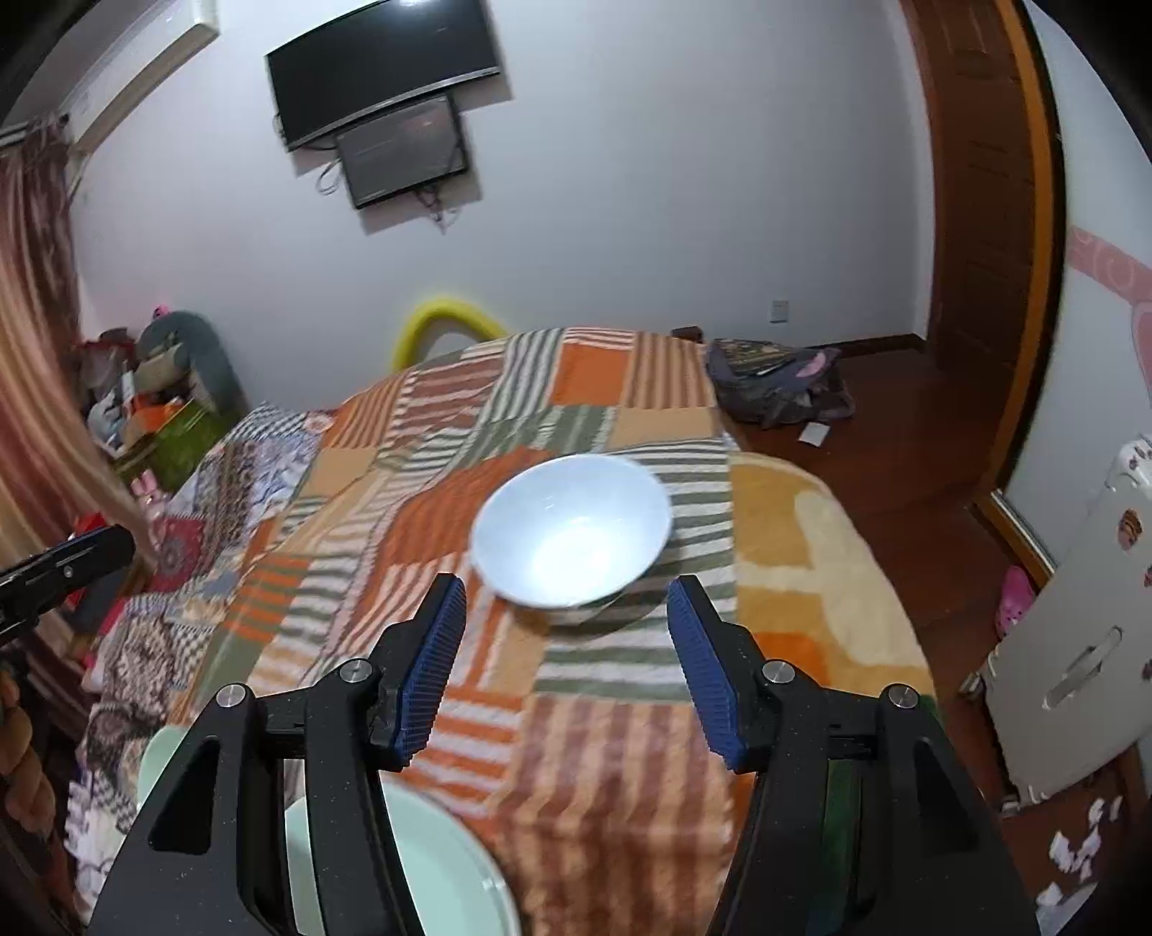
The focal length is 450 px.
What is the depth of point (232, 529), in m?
0.789
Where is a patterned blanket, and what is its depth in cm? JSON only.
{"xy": [569, 752], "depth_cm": 22.6}
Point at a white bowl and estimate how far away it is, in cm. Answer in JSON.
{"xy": [574, 528], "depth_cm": 36.7}
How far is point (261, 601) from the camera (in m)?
0.402
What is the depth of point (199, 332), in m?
1.213
